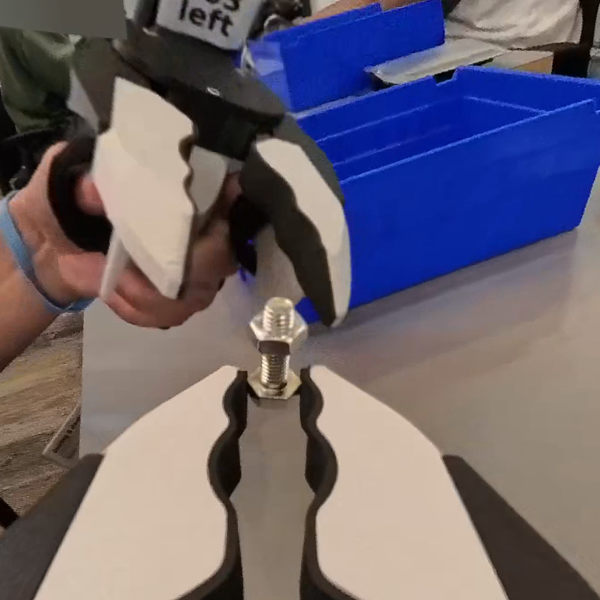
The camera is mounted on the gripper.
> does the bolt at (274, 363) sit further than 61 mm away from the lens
yes
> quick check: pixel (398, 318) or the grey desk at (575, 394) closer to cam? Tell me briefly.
The grey desk at (575, 394), by the look of it.
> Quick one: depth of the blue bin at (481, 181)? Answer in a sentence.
It's roughly 387 mm from the lens.
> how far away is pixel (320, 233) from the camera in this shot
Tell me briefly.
172 mm, roughly.
